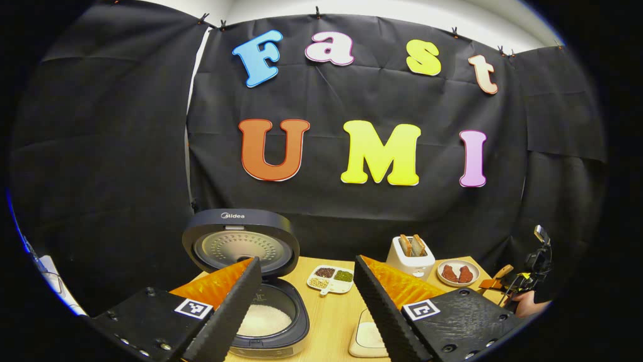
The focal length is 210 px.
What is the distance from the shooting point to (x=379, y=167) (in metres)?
0.80

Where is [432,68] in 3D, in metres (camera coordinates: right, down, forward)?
(0.514, -0.580, 0.685)

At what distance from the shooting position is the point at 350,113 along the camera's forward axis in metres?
0.80

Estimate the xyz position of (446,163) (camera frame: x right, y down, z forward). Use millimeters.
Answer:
(531, -81, 733)

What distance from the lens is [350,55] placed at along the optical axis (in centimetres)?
72.8

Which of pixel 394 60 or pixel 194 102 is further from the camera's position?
pixel 194 102

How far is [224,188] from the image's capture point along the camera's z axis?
852mm

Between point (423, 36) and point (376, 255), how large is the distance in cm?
123.6

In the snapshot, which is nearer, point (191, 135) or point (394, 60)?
point (394, 60)

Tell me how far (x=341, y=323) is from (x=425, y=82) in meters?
1.06

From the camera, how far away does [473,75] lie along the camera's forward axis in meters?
0.64

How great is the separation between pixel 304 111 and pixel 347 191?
1.388ft

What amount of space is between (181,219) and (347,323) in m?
0.89

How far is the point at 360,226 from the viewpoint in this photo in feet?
2.71

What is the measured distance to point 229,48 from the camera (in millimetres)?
745

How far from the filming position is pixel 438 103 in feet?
2.34

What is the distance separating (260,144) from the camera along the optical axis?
0.83 metres

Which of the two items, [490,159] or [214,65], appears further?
[214,65]

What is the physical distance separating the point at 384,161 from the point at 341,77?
44.7 cm

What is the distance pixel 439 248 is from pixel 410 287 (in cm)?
89.1

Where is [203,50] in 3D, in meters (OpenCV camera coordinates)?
(-0.633, -0.794, 0.721)
